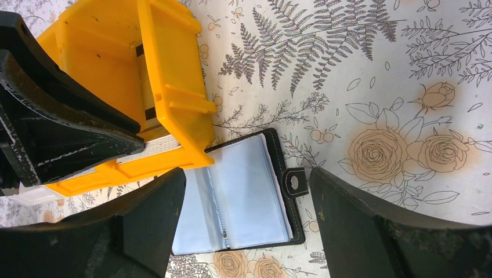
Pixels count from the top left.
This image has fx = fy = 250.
Along the tool axis, the yellow bin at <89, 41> sits beyond the tool tip by 17.3 cm.
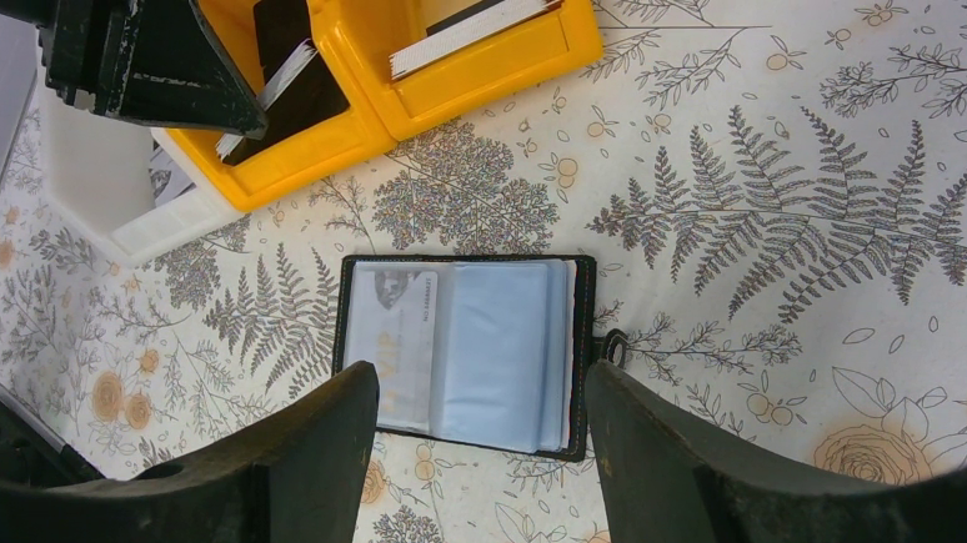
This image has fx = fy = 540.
Along the tool axis, the card holder at <582, 265> sits beyond the tool tip by 10.9 cm.
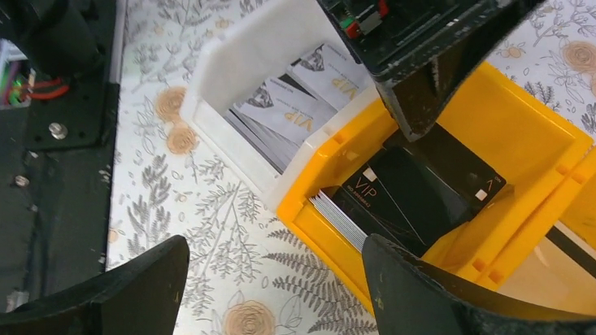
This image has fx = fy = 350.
Along the tool axis, the white bin at <250, 53> sits beyond the tool tip by 21.0 cm.
